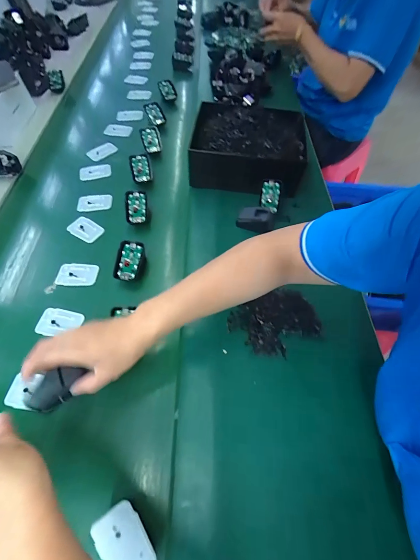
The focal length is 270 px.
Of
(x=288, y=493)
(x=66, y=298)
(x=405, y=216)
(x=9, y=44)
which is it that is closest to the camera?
(x=405, y=216)

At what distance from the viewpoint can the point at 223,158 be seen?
503mm

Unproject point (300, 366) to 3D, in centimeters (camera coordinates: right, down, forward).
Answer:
(13.0, 12.4, 38.6)

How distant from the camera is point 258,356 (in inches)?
15.58

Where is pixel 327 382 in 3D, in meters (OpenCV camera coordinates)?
(0.163, 0.143, 0.373)

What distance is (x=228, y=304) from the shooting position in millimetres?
342

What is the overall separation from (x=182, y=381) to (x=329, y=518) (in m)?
0.23

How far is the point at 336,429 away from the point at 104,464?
30.4 cm

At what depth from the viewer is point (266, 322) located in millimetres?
415

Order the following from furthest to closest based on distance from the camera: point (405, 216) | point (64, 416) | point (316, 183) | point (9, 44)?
point (9, 44) → point (316, 183) → point (64, 416) → point (405, 216)

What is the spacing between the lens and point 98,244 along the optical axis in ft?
1.80

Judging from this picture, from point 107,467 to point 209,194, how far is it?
50.5 cm

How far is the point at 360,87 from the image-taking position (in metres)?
0.76

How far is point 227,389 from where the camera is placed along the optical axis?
382 mm

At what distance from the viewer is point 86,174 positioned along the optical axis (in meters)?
0.61

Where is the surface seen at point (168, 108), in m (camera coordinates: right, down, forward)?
(-0.118, -0.490, 0.766)

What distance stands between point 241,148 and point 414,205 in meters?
0.38

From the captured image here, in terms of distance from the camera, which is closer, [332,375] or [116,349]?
[116,349]

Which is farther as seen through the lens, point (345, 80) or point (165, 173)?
point (345, 80)

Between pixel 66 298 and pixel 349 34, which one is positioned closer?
pixel 66 298

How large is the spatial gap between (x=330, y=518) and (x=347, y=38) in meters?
1.00

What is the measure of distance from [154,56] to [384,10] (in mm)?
701

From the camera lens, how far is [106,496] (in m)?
0.33
